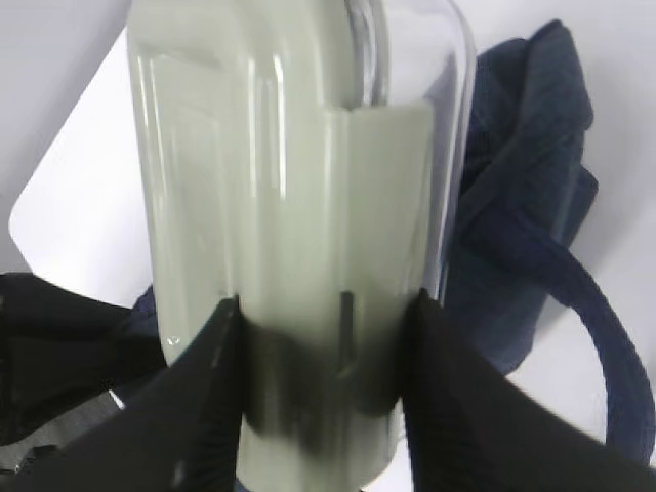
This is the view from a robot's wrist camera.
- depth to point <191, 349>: 93 millimetres
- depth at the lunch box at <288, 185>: 101 millimetres
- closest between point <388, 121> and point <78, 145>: Point <388, 121>
